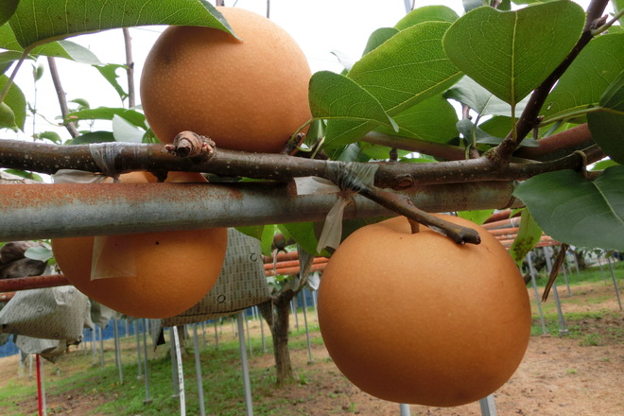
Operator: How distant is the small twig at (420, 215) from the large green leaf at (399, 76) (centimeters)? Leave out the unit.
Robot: 6.6
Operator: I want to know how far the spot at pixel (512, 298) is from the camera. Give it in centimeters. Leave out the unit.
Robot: 26.3
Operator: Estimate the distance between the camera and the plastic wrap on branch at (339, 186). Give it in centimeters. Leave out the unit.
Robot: 27.0
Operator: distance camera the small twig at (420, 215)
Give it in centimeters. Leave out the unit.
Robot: 26.4
